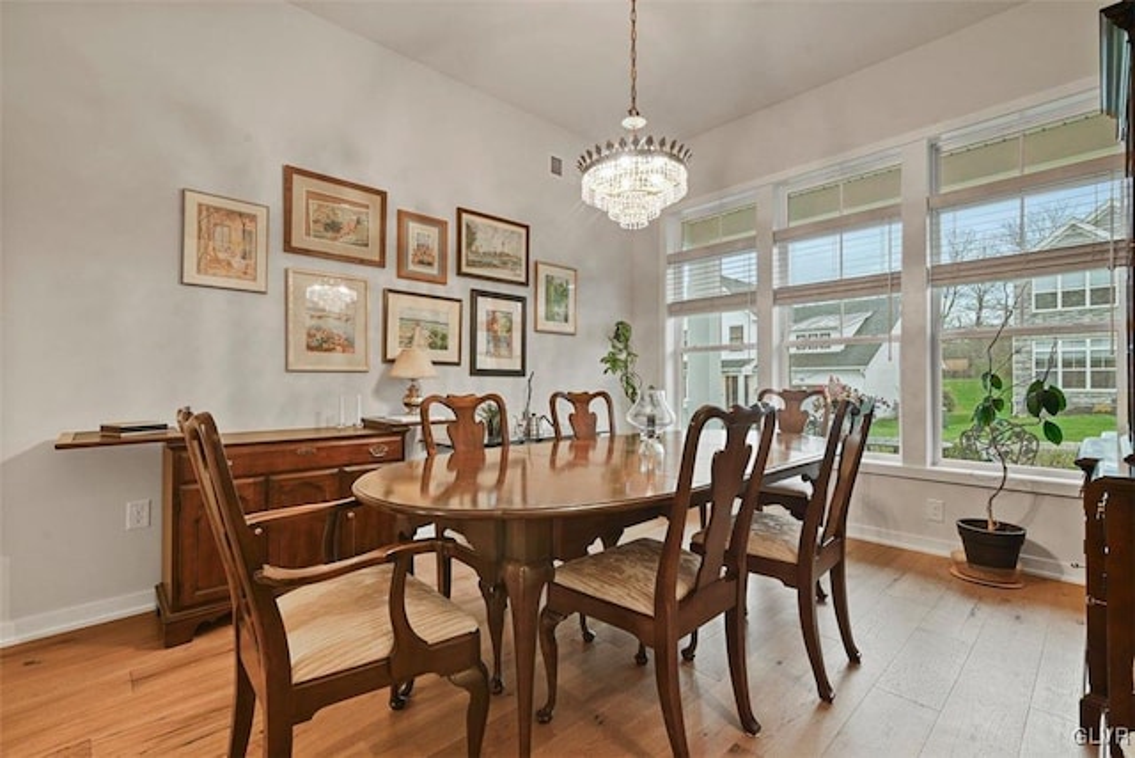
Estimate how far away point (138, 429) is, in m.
2.342
